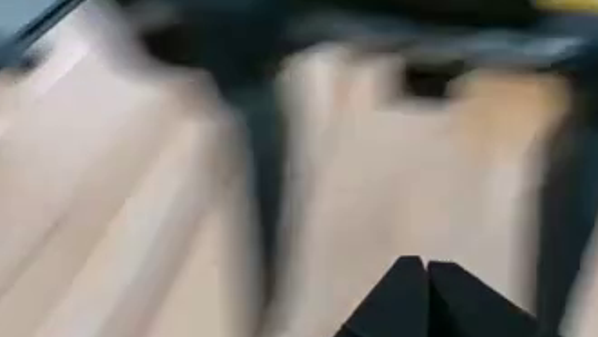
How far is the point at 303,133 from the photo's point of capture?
1.164 ft

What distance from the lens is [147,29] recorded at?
146mm

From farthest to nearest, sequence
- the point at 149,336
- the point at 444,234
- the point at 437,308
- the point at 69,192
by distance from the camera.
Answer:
the point at 69,192 > the point at 444,234 > the point at 149,336 > the point at 437,308

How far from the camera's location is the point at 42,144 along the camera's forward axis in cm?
35.4

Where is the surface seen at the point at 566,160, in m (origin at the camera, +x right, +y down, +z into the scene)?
(0.061, -0.002, 0.128)

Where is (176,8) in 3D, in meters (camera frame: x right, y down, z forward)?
(-0.028, -0.037, 0.141)

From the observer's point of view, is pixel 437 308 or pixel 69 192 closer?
pixel 437 308

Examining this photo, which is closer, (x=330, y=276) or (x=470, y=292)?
(x=470, y=292)

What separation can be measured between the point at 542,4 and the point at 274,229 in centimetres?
8.8

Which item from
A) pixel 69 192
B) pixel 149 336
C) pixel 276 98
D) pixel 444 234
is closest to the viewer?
pixel 276 98

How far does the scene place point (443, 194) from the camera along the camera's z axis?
0.308 metres

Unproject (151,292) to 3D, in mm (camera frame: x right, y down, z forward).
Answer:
(-64, 55, 267)

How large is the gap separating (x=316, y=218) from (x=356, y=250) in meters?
0.029

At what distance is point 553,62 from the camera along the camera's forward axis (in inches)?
5.60

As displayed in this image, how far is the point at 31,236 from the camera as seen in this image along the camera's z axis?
0.974 ft

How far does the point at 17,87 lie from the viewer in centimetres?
40.1

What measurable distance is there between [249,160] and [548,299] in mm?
74

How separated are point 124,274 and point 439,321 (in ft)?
0.713

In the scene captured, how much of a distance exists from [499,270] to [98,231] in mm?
194

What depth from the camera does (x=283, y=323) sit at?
0.251 m

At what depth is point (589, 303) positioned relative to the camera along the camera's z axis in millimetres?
249

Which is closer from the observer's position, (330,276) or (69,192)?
(330,276)

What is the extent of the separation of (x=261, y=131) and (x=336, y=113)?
0.231 m
